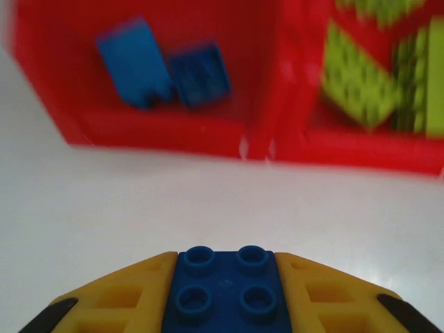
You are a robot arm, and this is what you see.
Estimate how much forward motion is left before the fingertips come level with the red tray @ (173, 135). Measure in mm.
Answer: 75 mm
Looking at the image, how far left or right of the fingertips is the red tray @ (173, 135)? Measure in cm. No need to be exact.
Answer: 3 cm left
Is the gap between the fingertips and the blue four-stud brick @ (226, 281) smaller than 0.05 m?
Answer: yes
